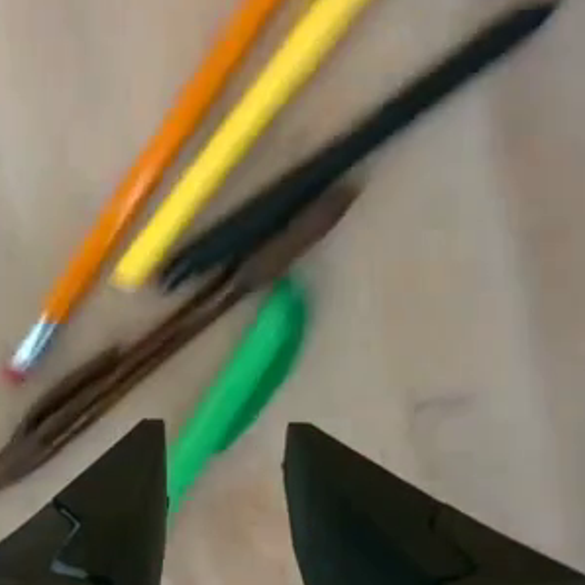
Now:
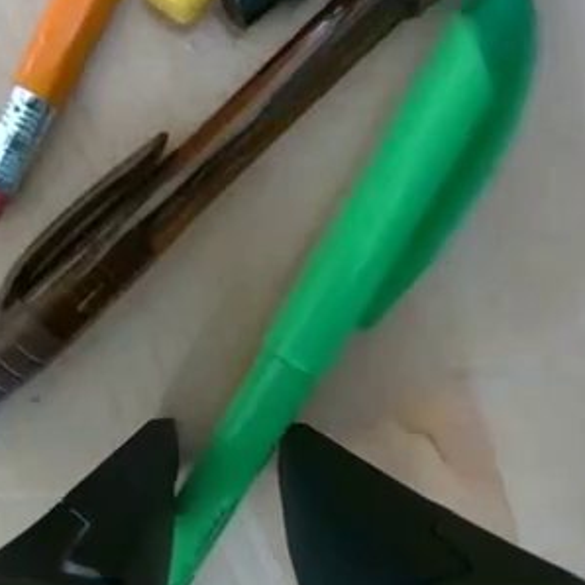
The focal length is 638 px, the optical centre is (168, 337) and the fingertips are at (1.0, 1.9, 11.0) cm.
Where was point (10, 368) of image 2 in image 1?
[24, 466]
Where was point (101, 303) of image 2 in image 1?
[75, 432]
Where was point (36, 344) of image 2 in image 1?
[39, 454]
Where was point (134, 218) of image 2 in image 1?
[97, 390]
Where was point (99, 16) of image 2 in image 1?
[89, 284]
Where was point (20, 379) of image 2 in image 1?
[27, 472]
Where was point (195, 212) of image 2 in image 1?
[129, 387]
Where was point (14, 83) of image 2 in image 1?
[41, 315]
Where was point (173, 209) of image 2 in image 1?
[117, 385]
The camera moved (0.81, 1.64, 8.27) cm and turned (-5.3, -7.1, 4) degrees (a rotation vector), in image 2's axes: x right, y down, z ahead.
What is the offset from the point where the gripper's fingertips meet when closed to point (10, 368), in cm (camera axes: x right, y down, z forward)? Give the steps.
Same point in image 1: (24, 466)
Lens distortion: small
Corrected for the turn = (24, 466) rotated by (5.3, 7.1, -4) degrees = (114, 410)
Shift in x = 114 - 10 = 104 px
Pixels from centre = 114 - 168 = -54 px
Depth = (focal length * move right - pixels from centre * move ahead) / shift = (638 * 0.81 - (-54) * 8.27) / 104 = (516.78 - (-446.58)) / 104 = 963.36 / 104 = 9.3 cm
Right of the camera = (x - centre x) * depth / focal length = (10 - 168) * 9.3 / 638 = -2.3 cm
Down from the camera = (y - centre y) * depth / focal length = (368 - 337) * 9.3 / 638 = 0.5 cm
Offset = (right, down, depth) - fingertips = (-2.3, 0.5, 9.3) - (1.0, 1.9, 11.0) = (-3.3, -1.4, -1.7) cm
Between the fingers? no
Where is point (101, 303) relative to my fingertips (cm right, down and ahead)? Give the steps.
Same point in image 1: (75, 432)
Lens distortion: small
Corrected for the turn = (75, 432) rotated by (5.3, 7.1, -4) degrees = (160, 375)
Shift in y = 375 - 303 = 72 px
Pixels from centre = 375 - 337 = 38 px
Depth = (focal length * move down - pixels from centre * move ahead) / shift = (638 * 1.64 - 38 * 8.27) / 72 = (1046.32 - 314.26) / 72 = 732.06 / 72 = 10.2 cm
Right of the camera = (x - centre x) * depth / focal length = (101 - 168) * 10.2 / 638 = -1.1 cm
Down from the camera = (y - centre y) * depth / focal length = (303 - 337) * 10.2 / 638 = -0.5 cm
Offset = (right, down, depth) - fingertips = (-1.1, -0.5, 10.2) - (1.0, 1.9, 11.0) = (-2.1, -2.4, -0.8) cm
Between the fingers? no
